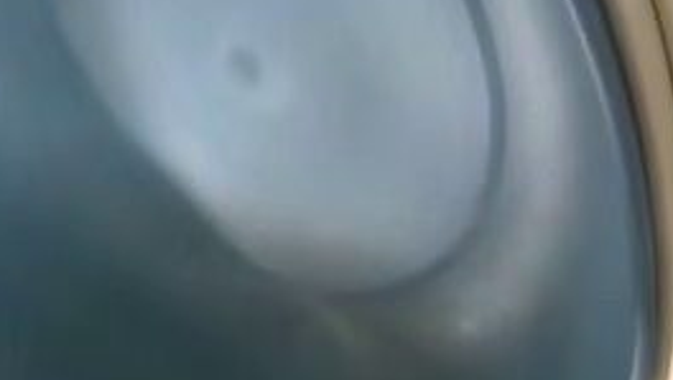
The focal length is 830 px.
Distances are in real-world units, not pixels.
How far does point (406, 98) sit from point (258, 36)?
3.7 cm

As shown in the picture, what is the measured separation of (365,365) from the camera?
0.197 meters

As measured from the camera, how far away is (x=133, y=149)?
222mm

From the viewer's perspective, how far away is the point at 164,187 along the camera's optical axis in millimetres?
222

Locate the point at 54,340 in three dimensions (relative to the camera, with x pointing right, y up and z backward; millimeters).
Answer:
(-68, -37, -227)

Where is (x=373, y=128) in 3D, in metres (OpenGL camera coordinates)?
(0.008, 0.013, -0.176)

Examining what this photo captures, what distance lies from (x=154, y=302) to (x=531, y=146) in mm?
116

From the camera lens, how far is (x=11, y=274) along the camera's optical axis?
23.0 centimetres

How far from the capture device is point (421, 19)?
0.508 feet

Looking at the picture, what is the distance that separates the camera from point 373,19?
0.532 ft

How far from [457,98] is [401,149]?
20mm

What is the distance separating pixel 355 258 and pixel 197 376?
0.175 feet

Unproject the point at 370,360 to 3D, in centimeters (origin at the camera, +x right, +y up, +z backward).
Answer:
(0.9, -3.9, -19.6)

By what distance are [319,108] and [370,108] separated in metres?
0.014

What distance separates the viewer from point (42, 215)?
0.230 metres

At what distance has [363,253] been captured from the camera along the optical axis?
194 millimetres

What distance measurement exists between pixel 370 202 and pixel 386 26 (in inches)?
1.66

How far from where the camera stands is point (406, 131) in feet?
0.558
